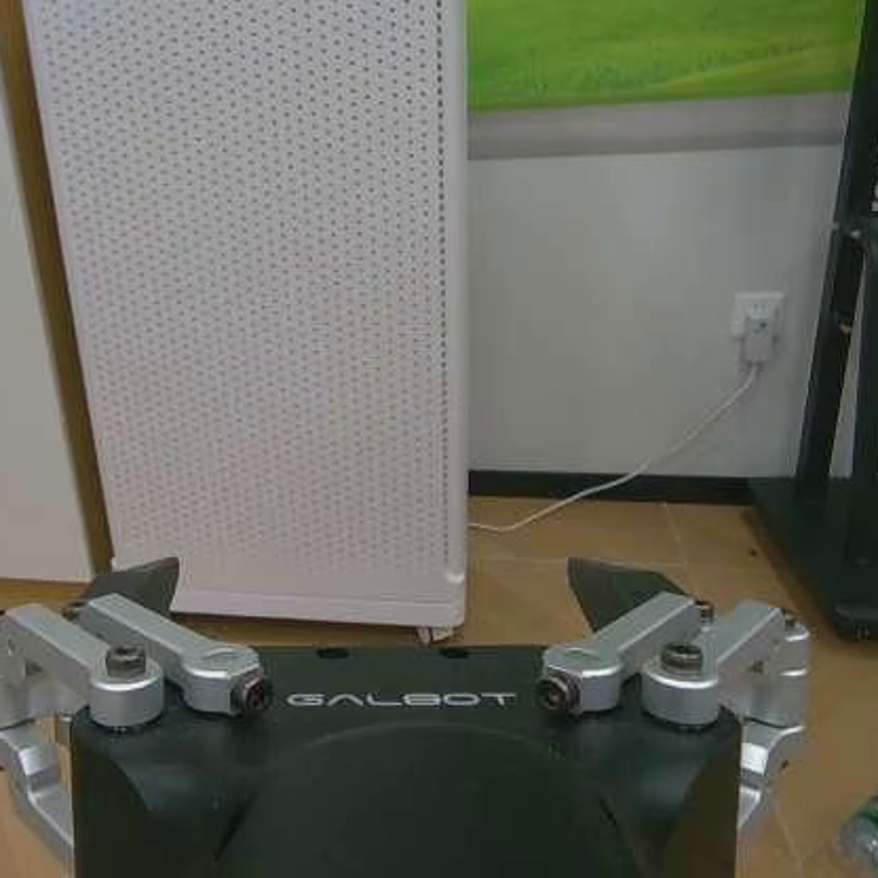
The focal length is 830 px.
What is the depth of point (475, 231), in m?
1.501
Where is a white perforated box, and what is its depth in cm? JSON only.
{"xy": [247, 53], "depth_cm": 100.7}
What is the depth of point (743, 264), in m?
1.487
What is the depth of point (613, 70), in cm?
141.3
